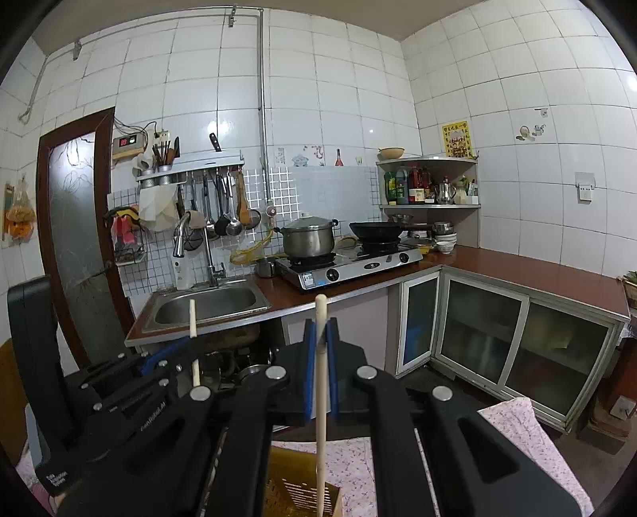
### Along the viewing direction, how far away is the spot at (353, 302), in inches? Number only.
43.4

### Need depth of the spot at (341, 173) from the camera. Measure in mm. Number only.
1539

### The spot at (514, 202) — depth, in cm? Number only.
118.9

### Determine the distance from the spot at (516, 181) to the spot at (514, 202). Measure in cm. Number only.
13.7

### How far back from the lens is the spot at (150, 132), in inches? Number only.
37.8

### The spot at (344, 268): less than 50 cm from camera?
no

